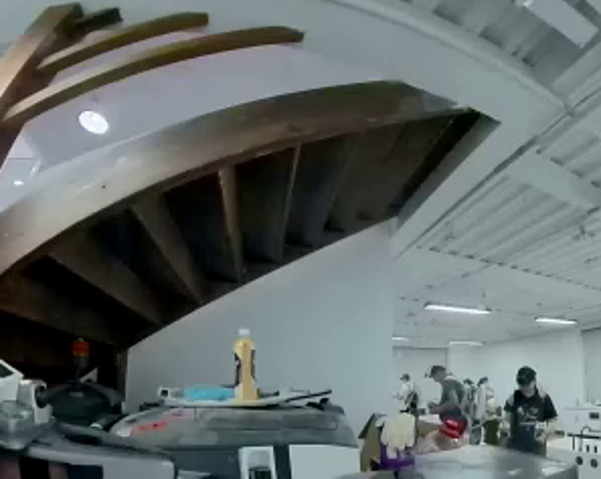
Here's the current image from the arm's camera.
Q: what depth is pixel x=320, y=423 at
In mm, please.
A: 722
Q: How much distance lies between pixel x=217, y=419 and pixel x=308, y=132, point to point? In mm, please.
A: 881
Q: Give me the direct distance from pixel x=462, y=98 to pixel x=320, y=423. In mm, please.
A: 1427
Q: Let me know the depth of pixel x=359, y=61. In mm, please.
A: 1229
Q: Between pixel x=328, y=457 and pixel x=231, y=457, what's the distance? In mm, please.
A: 249
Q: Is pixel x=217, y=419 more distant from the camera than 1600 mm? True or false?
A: false
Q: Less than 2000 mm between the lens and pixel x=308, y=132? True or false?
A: true
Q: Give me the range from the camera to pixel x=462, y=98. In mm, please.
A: 1252
